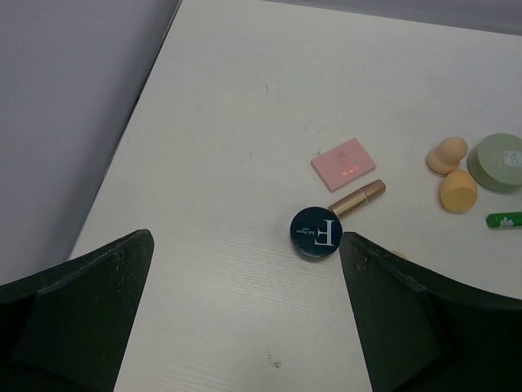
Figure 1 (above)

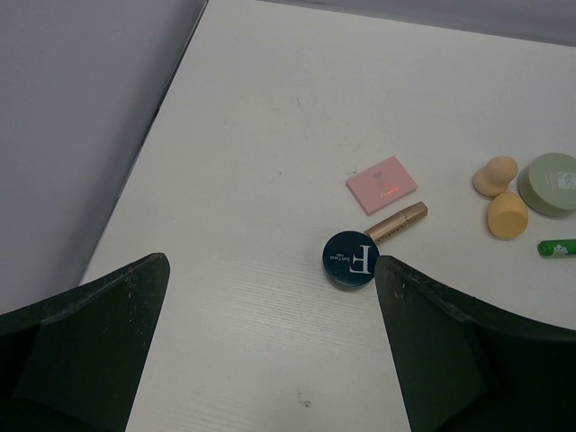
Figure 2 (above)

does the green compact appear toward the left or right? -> Right
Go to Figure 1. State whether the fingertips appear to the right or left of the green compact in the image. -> Left
